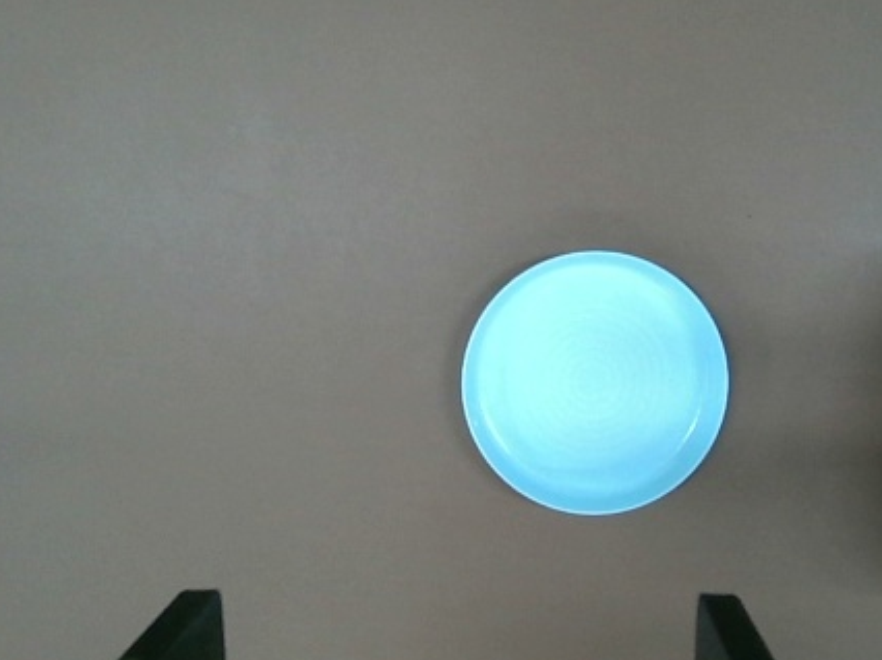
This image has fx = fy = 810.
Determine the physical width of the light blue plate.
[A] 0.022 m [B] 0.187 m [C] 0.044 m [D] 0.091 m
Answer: B
